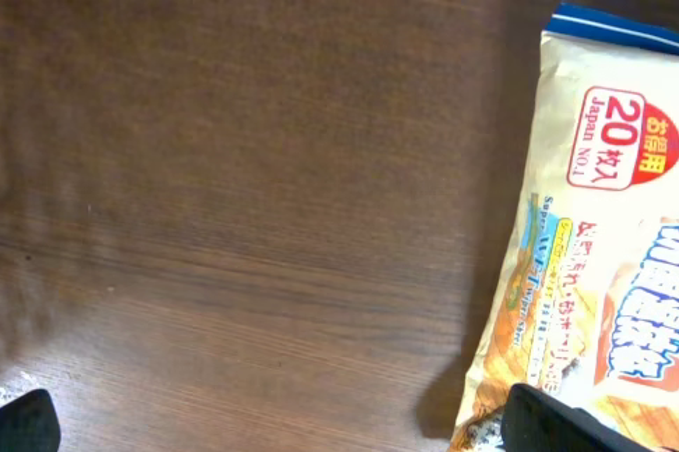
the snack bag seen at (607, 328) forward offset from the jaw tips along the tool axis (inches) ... 3.5
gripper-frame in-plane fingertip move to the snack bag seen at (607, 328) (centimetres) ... 14.0 to the right and 4.2 down
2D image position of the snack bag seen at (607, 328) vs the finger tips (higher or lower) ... higher
